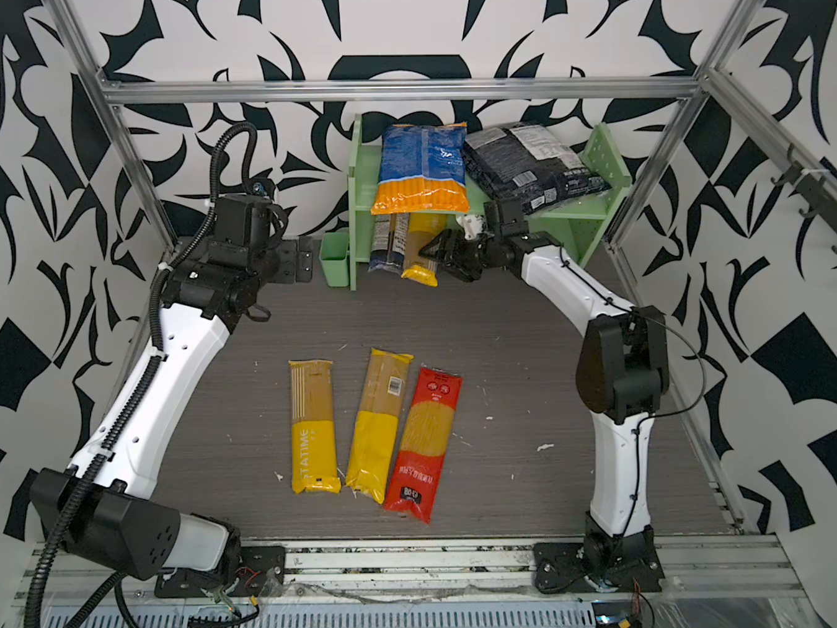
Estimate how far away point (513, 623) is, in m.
0.710
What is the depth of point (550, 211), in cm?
88.2
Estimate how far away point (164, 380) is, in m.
0.446
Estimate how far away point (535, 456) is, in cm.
87.4
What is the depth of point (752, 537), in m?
0.823
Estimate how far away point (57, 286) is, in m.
0.847
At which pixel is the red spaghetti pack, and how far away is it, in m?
(416, 476), 0.821 m
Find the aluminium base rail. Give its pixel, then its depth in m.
(477, 590), 0.738 m
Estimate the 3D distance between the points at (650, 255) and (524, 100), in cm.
48.2
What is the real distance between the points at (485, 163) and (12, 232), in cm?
82.4
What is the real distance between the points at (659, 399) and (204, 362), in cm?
54.7
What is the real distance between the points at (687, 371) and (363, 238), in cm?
76.6
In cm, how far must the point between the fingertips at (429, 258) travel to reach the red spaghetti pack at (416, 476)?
42.1
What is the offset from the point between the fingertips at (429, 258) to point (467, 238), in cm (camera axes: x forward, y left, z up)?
-7.6, -6.2, 3.2
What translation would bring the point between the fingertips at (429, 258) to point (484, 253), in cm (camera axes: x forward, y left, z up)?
-11.7, -8.5, 0.2
